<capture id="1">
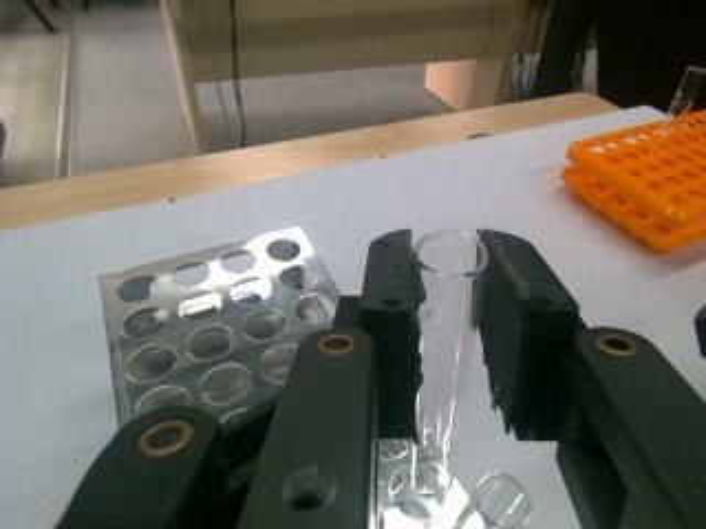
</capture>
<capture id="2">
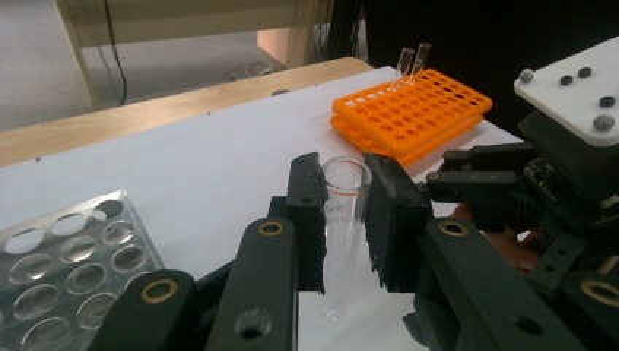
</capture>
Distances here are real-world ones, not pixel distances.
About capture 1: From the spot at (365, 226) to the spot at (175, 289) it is 19.1 cm.
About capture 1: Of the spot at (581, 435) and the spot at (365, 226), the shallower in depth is the spot at (581, 435).
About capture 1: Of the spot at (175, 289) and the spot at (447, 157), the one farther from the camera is the spot at (447, 157).
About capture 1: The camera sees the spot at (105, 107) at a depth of 210.2 cm.
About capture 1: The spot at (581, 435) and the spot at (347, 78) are 256.1 cm apart.
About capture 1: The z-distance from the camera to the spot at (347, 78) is 244.1 cm.
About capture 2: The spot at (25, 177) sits 32.3 cm from the camera.
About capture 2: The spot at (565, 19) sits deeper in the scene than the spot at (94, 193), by 51.1 cm.
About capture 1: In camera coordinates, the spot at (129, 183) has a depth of 46.9 cm.
